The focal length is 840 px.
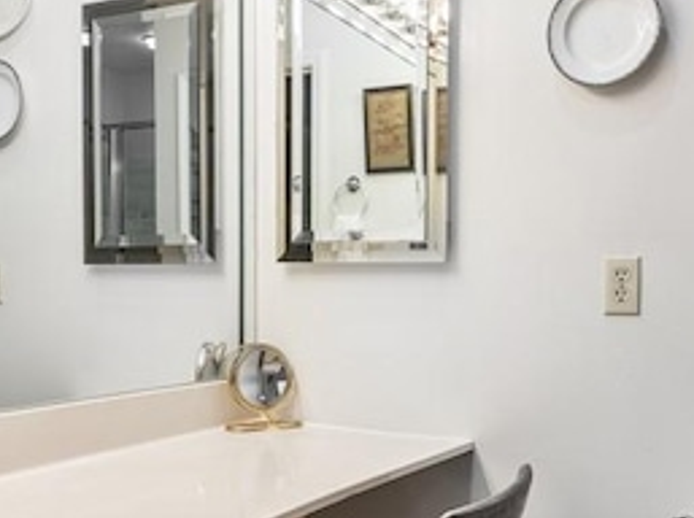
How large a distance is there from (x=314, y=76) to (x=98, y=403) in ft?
2.83

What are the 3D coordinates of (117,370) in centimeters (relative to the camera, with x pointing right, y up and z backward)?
(-46, -23, -174)

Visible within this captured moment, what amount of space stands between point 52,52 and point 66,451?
2.45ft

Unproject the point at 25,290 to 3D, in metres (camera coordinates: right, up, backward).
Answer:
(-0.57, -0.06, -1.56)

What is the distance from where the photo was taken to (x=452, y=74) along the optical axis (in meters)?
1.77

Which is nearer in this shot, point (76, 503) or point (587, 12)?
point (76, 503)

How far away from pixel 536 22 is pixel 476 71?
6.0 inches

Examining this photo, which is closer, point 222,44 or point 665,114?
point 665,114

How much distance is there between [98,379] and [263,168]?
2.10 ft

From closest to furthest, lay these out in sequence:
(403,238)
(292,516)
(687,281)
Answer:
1. (292,516)
2. (687,281)
3. (403,238)

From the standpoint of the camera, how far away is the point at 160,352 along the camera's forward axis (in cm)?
185

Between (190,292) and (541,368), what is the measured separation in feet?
2.63

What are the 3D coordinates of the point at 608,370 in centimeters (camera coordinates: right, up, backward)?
(51, -22, -158)

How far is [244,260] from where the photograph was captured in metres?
2.05

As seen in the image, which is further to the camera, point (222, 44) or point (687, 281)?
point (222, 44)

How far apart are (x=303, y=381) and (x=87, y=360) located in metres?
0.50

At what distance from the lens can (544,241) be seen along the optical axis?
1.66 metres

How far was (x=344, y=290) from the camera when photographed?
1.91 m

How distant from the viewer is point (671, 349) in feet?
5.00

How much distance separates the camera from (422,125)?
181cm

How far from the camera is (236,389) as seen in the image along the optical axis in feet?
6.40

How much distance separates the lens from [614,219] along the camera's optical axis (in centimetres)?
159

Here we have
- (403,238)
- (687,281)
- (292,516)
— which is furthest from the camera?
(403,238)
